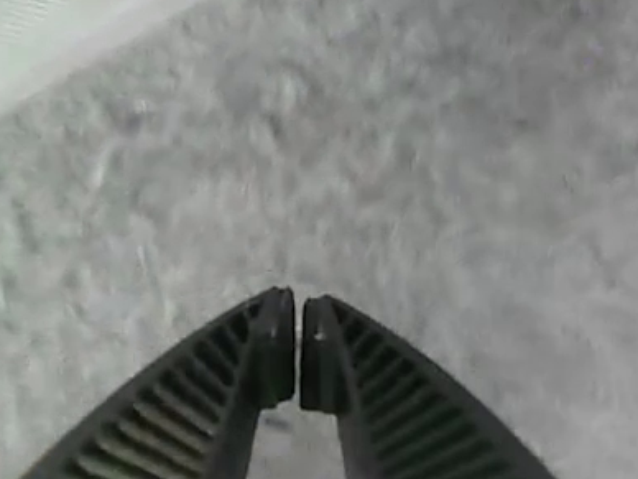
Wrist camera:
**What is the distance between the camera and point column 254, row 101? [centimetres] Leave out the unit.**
23.8

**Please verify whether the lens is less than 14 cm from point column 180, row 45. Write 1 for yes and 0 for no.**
0

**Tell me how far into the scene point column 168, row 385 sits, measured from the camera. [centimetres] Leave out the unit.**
11.0

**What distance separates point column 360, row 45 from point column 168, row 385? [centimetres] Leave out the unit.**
15.6

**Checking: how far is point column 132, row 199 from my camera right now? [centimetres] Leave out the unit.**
24.2

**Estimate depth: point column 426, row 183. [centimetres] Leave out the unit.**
24.2

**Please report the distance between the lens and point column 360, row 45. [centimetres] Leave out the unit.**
23.6

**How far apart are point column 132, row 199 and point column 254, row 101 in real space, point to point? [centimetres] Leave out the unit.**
5.0

